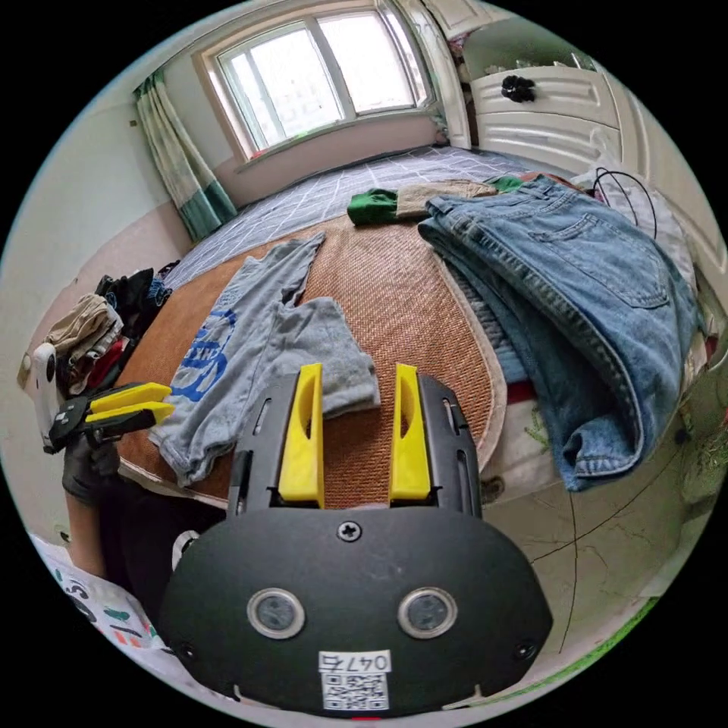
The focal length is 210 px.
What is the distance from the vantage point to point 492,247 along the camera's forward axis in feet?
0.587

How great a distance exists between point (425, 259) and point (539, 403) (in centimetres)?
27.2

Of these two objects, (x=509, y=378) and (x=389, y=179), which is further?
(x=389, y=179)

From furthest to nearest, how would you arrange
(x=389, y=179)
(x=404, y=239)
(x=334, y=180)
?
(x=334, y=180), (x=389, y=179), (x=404, y=239)

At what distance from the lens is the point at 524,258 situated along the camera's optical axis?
15.4 cm

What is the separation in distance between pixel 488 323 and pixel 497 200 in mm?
251

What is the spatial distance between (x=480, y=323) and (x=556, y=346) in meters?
0.096

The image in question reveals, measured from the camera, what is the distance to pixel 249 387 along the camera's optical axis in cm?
25.7

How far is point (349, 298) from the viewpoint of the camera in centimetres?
31.2

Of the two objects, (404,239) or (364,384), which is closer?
(364,384)

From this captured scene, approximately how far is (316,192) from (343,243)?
997 mm

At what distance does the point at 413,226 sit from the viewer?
0.401 meters

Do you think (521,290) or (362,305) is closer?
(521,290)

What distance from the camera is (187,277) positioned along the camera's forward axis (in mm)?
757

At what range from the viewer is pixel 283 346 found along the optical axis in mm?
276

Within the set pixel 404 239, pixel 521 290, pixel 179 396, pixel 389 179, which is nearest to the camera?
pixel 521 290

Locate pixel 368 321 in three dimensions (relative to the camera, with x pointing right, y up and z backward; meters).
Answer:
(0.003, 0.062, -0.275)

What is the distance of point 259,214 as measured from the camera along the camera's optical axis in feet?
3.473

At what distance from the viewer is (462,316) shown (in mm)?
234

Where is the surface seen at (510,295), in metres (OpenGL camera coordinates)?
(0.150, 0.077, -0.184)

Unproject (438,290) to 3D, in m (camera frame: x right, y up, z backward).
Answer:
(0.100, 0.110, -0.273)

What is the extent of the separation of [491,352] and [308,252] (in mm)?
443

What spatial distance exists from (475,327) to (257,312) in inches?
13.61
